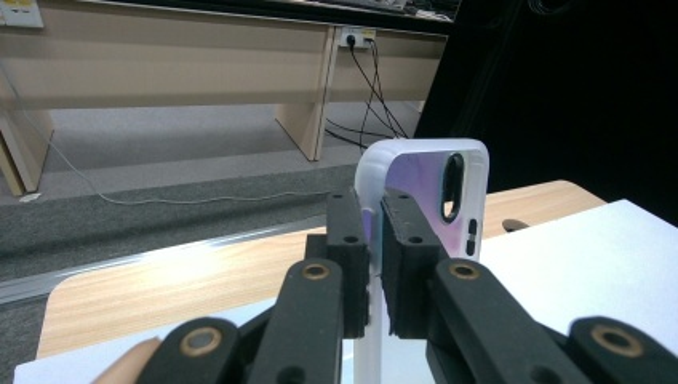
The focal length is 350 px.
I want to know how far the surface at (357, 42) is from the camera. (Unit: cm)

About 149.0 cm

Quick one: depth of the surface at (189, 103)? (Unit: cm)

About 138.9 cm

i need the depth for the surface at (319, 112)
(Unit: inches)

About 65.7 in

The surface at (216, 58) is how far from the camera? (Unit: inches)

About 52.2 in

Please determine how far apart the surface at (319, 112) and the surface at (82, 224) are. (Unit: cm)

About 105.4 cm

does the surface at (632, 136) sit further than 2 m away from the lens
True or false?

False

